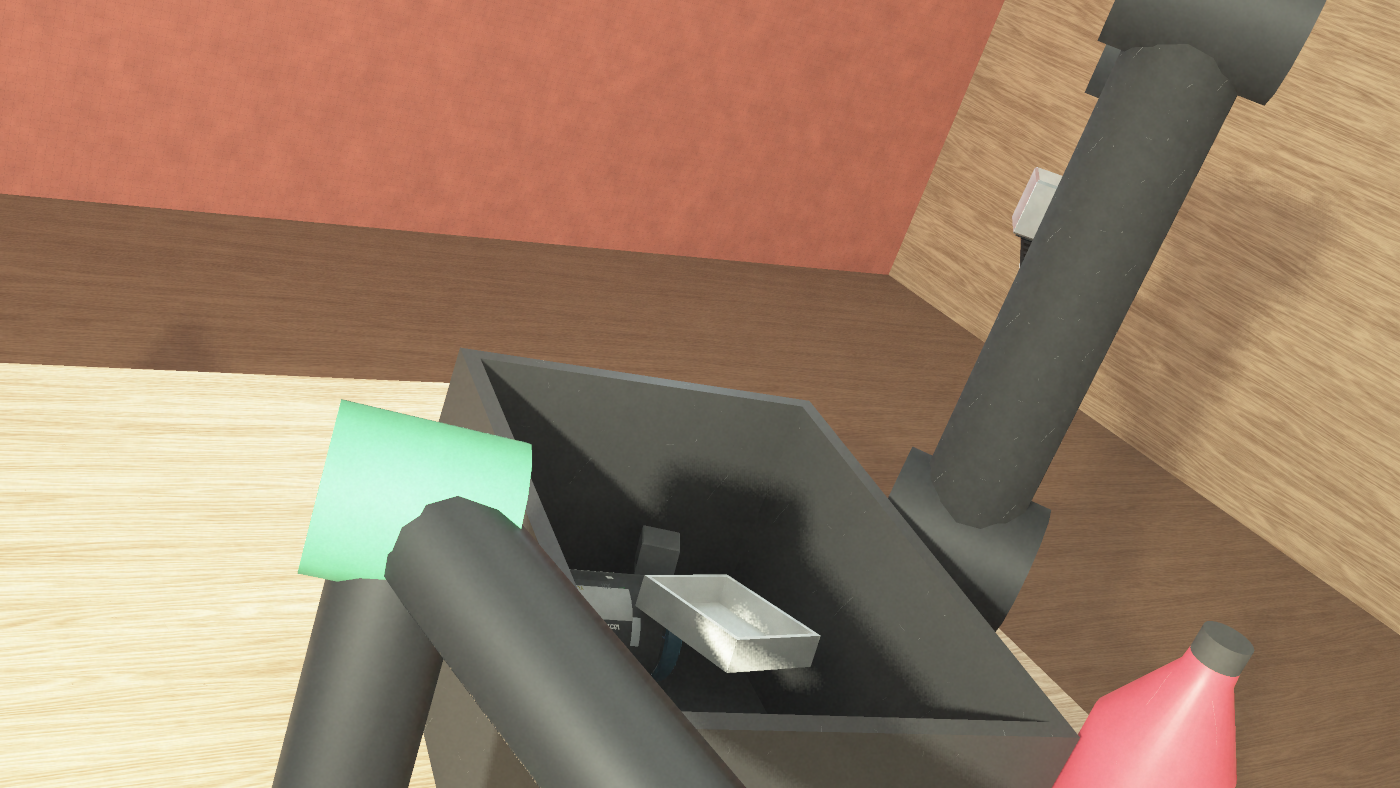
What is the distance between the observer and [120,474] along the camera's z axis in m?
1.073

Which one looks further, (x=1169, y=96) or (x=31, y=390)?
(x=31, y=390)

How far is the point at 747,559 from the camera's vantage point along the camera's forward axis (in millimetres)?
1135

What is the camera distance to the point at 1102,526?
10.716ft

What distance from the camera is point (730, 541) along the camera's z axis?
3.721 ft

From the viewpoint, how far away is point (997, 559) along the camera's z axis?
0.993 meters

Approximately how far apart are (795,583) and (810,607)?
1.20 inches

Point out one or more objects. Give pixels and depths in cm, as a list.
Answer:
- block [657,552]: 104.7 cm

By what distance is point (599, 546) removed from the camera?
1.089m

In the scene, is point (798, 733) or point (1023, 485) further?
point (1023, 485)

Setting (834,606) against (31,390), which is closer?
(834,606)

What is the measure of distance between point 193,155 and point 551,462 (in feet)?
7.732

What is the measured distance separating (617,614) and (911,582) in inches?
8.70

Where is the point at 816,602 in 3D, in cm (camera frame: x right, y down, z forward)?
(9.0, 16.1, 103.0)

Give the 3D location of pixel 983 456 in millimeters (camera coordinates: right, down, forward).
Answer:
(209, 46, 982)

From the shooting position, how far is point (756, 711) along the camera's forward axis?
1.070 meters

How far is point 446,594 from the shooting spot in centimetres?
47.1

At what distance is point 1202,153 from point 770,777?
0.509 m
